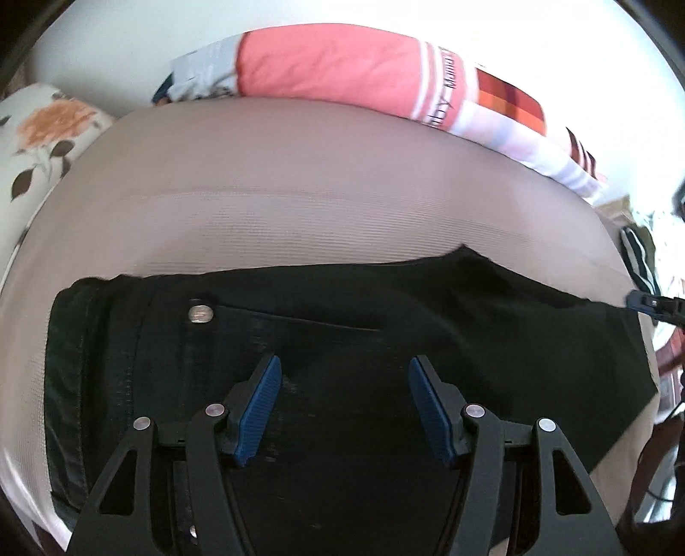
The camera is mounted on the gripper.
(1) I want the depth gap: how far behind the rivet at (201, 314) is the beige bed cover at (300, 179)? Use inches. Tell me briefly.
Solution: Looks like 4.2 inches.
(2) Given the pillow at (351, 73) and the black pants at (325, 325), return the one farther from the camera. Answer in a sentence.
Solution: The pillow sits farther back.
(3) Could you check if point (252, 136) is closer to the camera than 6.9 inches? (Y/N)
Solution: N
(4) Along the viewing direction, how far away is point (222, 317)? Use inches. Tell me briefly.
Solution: 5.2 inches or so.
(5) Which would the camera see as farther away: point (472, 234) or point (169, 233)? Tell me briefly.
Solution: Looks like point (472, 234).
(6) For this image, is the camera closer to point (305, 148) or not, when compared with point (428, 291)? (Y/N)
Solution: N
